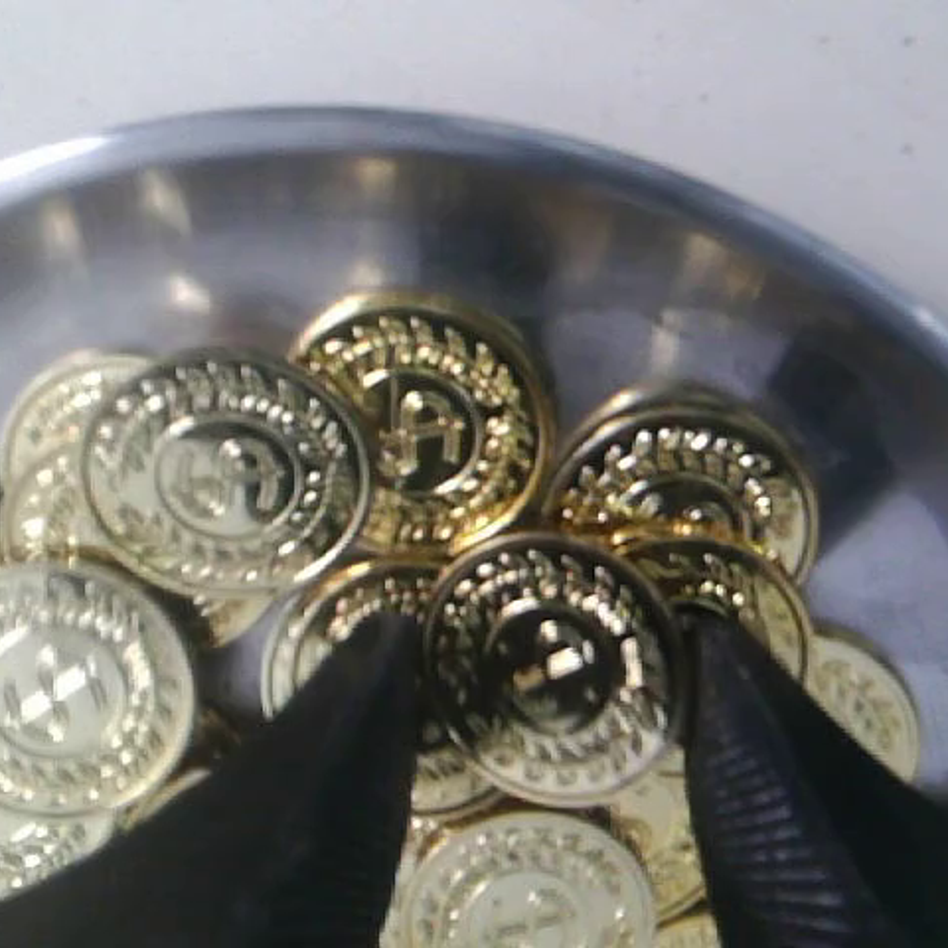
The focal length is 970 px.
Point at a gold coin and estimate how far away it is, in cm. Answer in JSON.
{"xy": [441, 374], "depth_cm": 11.3}
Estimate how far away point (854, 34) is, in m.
0.106
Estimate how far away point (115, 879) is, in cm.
6.4
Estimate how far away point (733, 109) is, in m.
0.108
